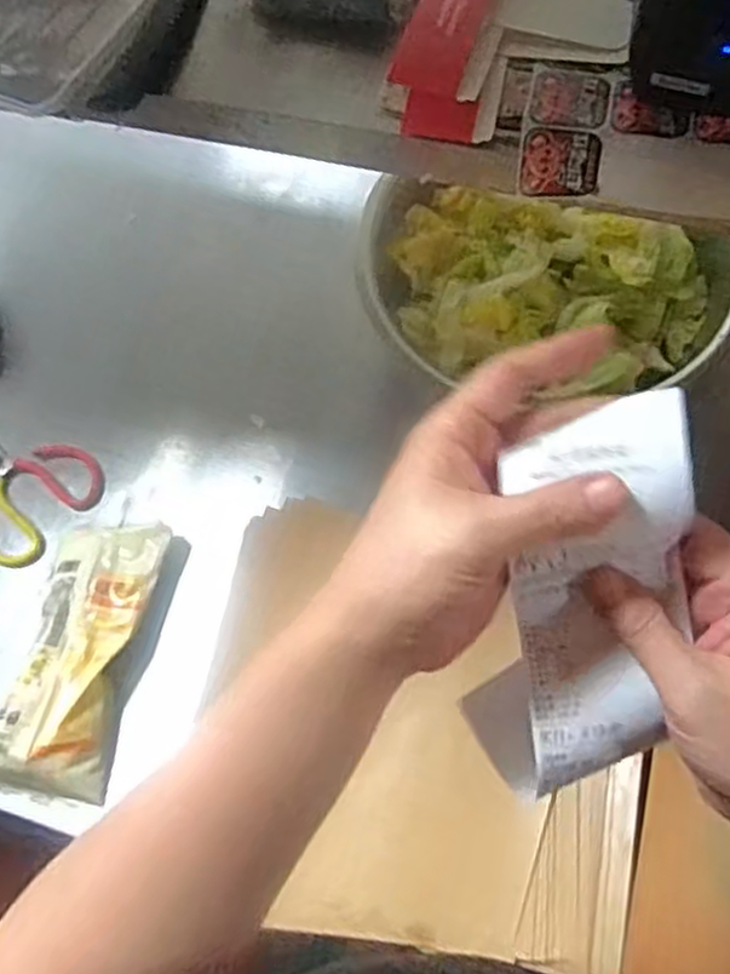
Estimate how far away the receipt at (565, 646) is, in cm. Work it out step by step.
Edge pixels: (615, 398), (555, 792)
True size ~ 17.8 cm
Apparent size = sqrt((615 - 555)**2 + (792 - 398)**2) = 399 px
Focal length ~ 830 px
Distance from the camera = focal length * true size / apparent size = 830 * 17.8 / 399 = 37.0 cm
